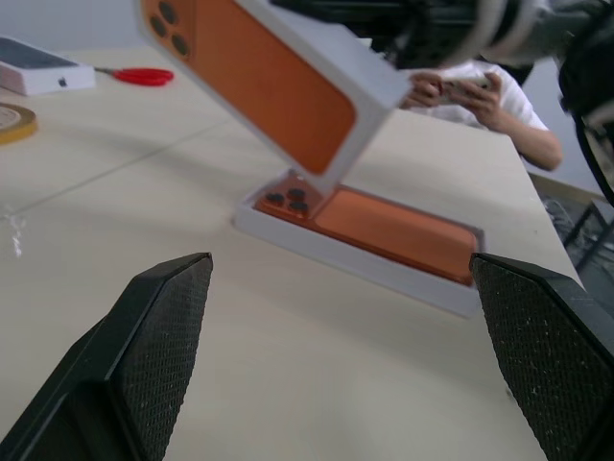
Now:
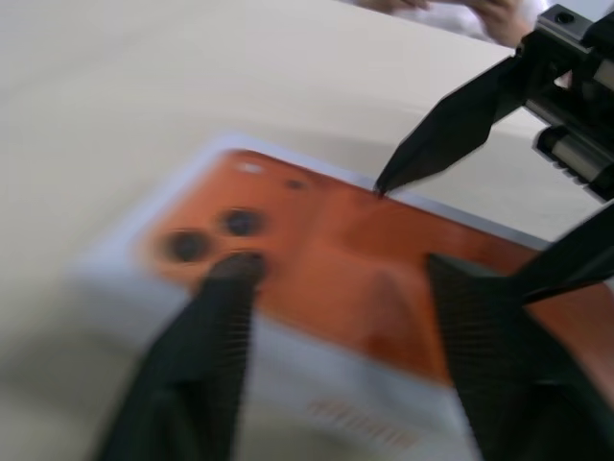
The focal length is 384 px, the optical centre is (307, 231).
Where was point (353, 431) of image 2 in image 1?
[338, 247]
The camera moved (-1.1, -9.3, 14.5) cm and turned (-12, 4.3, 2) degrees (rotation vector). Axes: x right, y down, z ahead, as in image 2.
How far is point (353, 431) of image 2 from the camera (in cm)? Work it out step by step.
In image 1: (338, 247)
Lens distortion: small
With the camera's turn undone = (338, 247) rotated by (12, -4.3, -2) degrees = (308, 165)
Parallax in y = 165 - 431 = -266 px
Pixels from centre = 165 - 231 = -66 px
Depth = (focal length * move down - pixels from centre * move ahead) / parallax = (384 * (-9.3) - (-66) * 14.5) / (-266) = (-3571.2 - (-957)) / (-266) = -2614.2 / (-266) = 9.8 cm
